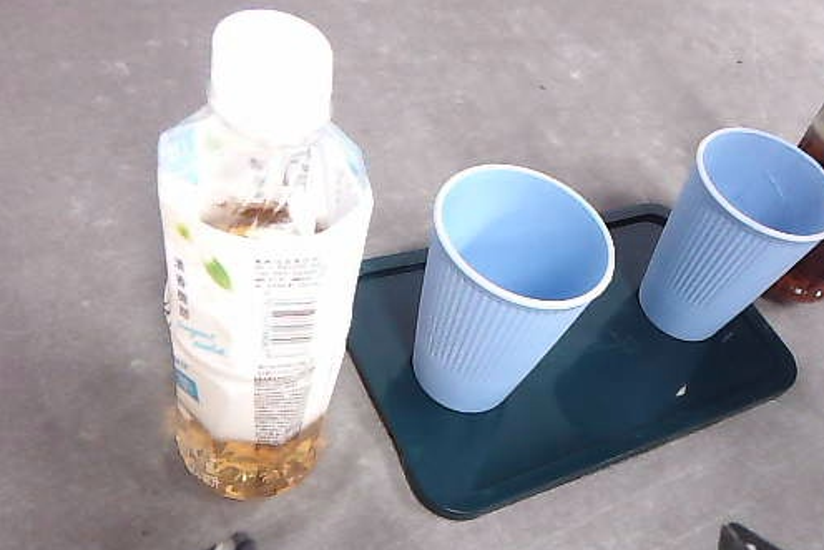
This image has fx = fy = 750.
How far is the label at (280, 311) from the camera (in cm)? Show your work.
Physical span ≈ 5.8 cm
Edge pixels: (166, 298), (349, 320)
Span in pixels = sqrt((349 - 166)^2 + (320 - 298)^2) = 184 px
Distance = focal length * physical span / span in pixels = 750 * 5.8 / 184 = 23.6 cm
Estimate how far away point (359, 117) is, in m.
0.499
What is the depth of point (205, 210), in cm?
20.7
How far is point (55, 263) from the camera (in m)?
0.378
